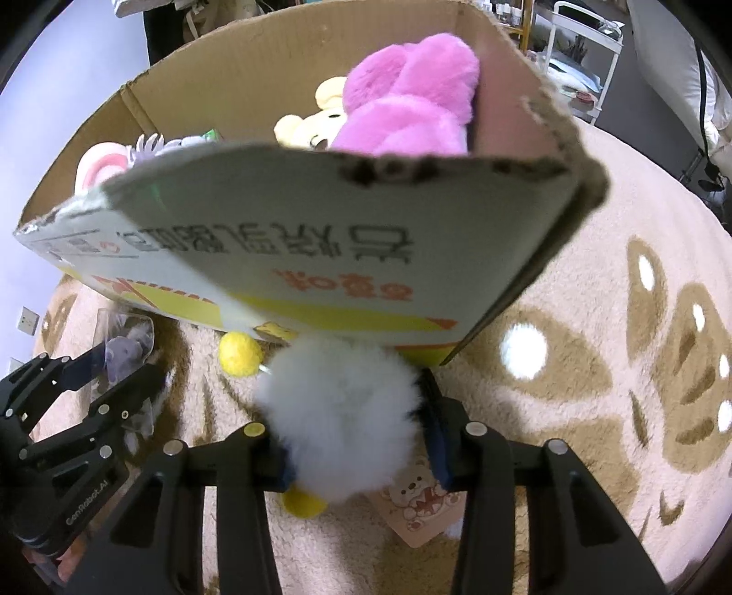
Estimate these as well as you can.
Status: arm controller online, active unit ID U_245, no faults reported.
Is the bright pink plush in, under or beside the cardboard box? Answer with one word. In
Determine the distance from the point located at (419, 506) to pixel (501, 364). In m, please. roughly 0.076 m
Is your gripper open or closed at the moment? It is partly open, with its jaws on either side of a fluffy white object.
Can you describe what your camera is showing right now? Black gripper jaws are around a fluffy white object in front of a cardboard box of plush toys, on a beige and brown patterned fabric surface.
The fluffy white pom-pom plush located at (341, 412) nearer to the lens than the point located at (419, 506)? yes
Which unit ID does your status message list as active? Unit ID U_245
